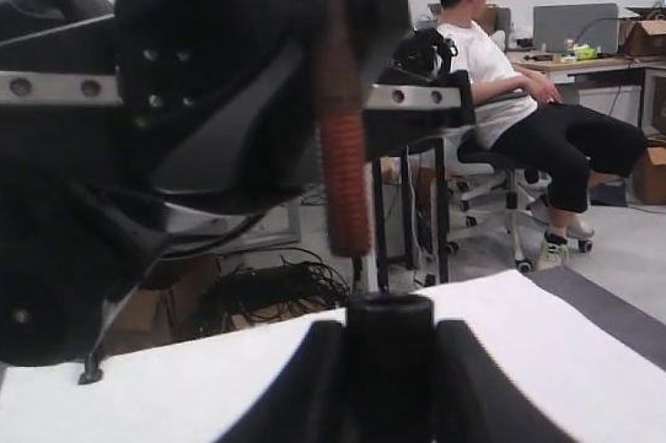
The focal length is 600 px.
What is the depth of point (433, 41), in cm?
201.1
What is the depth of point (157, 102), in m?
0.146
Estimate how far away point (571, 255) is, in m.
2.558
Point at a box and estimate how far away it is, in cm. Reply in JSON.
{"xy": [662, 173], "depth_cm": 303.3}
